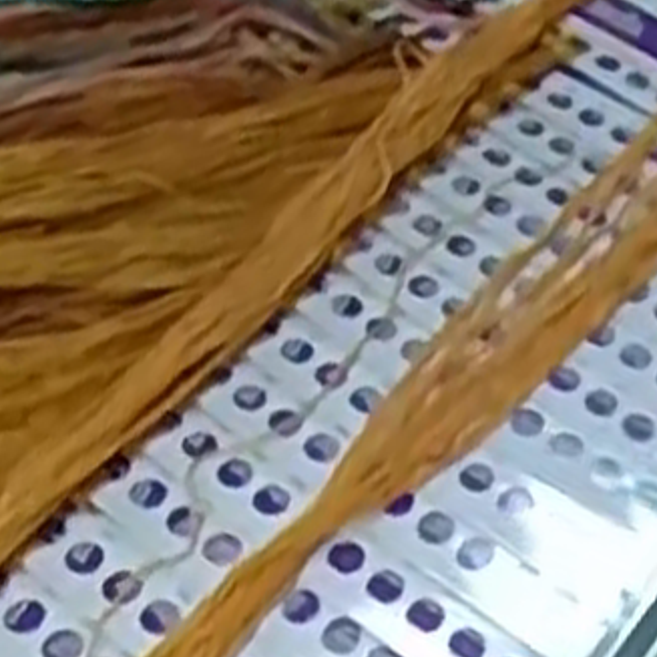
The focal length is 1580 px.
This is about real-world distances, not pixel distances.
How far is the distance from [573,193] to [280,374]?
13.4cm

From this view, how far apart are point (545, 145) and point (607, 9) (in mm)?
86

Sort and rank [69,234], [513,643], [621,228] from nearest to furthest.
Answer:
[513,643] < [69,234] < [621,228]

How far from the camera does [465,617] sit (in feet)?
1.43

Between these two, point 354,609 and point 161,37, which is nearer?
point 354,609

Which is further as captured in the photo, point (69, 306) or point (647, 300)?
point (647, 300)

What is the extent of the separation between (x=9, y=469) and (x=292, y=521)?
0.08 meters

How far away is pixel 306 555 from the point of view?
0.44 meters

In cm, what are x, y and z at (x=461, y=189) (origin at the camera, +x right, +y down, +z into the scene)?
(4.5, -4.8, 54.7)

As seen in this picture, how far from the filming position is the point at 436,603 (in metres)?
0.44

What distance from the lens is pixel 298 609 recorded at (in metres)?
0.43

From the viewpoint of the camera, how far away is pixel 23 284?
465mm

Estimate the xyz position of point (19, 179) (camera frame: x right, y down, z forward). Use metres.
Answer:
(-0.096, -0.046, 0.485)

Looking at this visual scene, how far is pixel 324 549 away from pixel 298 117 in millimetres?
161

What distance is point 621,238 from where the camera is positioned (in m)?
0.54

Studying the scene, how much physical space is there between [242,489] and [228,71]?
166 mm

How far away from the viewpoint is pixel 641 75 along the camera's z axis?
601 mm

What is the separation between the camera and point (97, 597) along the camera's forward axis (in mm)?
423

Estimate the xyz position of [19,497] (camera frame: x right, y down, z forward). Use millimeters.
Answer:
(-83, 45, 421)

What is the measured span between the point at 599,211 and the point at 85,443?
0.21m

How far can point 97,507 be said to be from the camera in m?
0.44

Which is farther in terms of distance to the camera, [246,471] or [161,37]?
[161,37]

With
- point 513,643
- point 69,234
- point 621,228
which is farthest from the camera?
point 621,228
